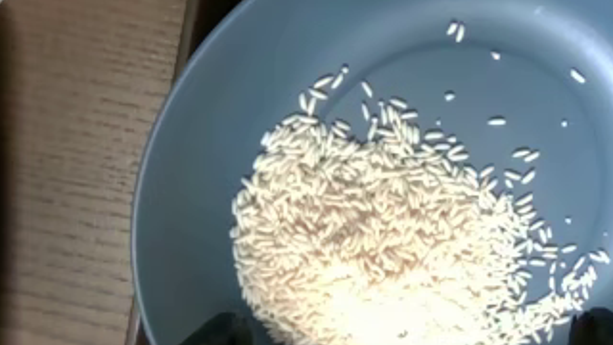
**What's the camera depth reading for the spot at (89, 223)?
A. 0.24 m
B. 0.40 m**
A

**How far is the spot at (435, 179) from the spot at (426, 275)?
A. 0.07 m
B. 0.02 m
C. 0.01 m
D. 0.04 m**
D

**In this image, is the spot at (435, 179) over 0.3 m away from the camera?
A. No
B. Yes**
A

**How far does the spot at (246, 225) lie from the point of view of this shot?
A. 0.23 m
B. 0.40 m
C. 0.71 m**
A

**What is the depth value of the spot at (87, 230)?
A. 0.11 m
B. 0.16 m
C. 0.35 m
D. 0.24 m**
D

